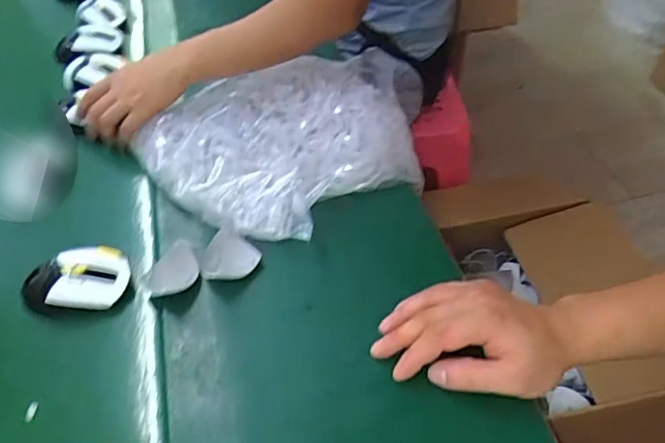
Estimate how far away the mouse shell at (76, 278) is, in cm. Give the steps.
Endpoints: (24, 280), (131, 279)
True size ≈ 11.3 cm
Apparent size = √((131 - 24)² + (280 - 279)²) = 107 px
Focal length ≈ 530 px
Depth = focal length × true size / apparent size = 530 × 11.3 / 107 = 56.0 cm
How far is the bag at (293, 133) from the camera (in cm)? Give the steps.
Endpoints: (139, 165), (420, 84)
True size ≈ 36.8 cm
Apparent size = √((420 - 139)² + (165 - 84)²) = 292 px
Depth = focal length × true size / apparent size = 530 × 36.8 / 292 = 66.8 cm
